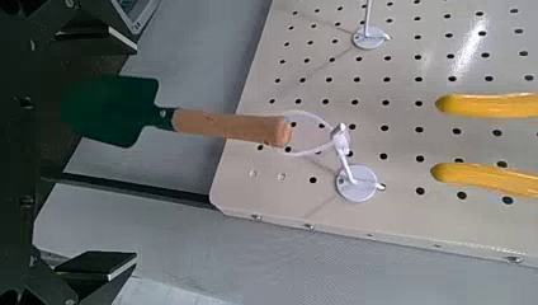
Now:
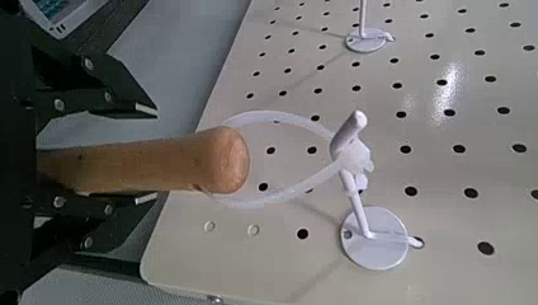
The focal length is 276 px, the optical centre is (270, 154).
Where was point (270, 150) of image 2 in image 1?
[293, 124]
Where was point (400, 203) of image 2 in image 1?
[375, 164]
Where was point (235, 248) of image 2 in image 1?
[270, 187]
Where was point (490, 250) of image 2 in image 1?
[422, 192]
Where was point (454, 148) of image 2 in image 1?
[416, 128]
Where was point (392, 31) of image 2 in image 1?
[391, 30]
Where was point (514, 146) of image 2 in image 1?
[453, 130]
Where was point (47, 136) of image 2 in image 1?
hidden
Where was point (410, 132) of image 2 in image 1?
[390, 116]
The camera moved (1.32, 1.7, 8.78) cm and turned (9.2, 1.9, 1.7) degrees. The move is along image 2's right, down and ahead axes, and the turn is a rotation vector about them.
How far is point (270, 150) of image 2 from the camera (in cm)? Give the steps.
Match in image 1: (293, 124)
Lens distortion: small
Corrected for the turn = (293, 124) rotated by (-9.2, -1.9, -1.7) degrees = (283, 168)
Shift in y = 168 - 150 = 18 px
Pixels from centre = 168 - 154 = 14 px
Depth = (focal length * move down - pixels from centre * move ahead) / shift = (276 * 1.7 - 14 * 8.78) / 18 = (469.2 - 122.92) / 18 = 346.28 / 18 = 19.2 cm
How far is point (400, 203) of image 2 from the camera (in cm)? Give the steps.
Match in image 1: (375, 164)
Lens distortion: small
Corrected for the turn = (375, 164) rotated by (-9.2, -1.9, -1.7) degrees = (367, 206)
Shift in x = 367 - 400 = -33 px
Pixels from centre = 367 - 270 = 97 px
Depth = (focal length * move right - pixels from centre * move ahead) / shift = (276 * 1.32 - 97 * 8.78) / (-33) = (364.32 - 851.66) / (-33) = -487.34 / (-33) = 14.8 cm
